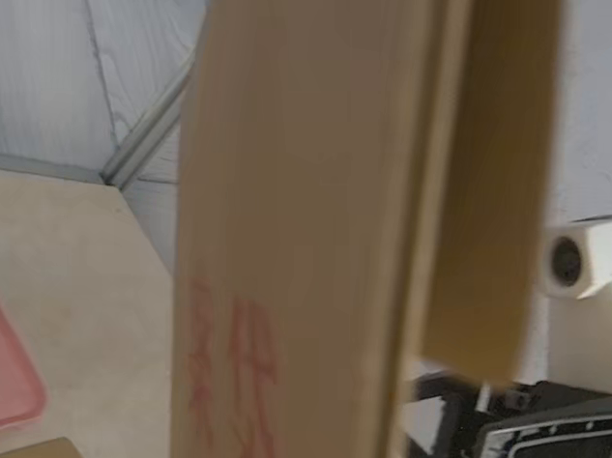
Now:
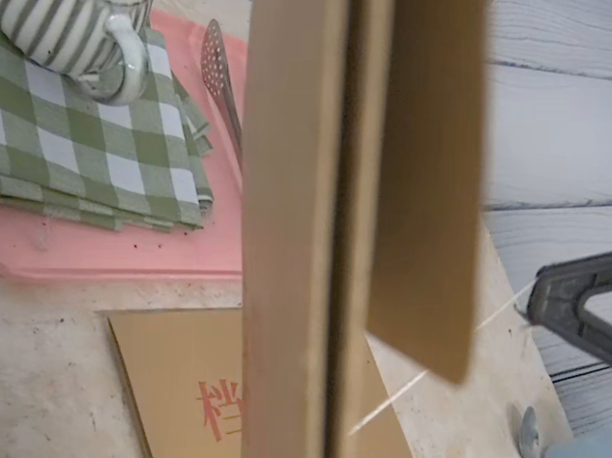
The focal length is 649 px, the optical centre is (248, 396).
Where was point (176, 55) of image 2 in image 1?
out of view
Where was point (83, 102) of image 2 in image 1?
out of view
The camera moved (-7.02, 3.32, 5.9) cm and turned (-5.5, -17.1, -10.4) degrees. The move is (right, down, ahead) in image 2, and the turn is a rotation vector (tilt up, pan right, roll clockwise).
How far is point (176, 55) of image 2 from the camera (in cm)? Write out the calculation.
Match in image 1: out of view, so can't triangulate
Estimated depth ≈ 51.3 cm
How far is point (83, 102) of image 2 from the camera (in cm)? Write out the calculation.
Match in image 1: out of view, so can't triangulate
Estimated depth ≈ 42.4 cm
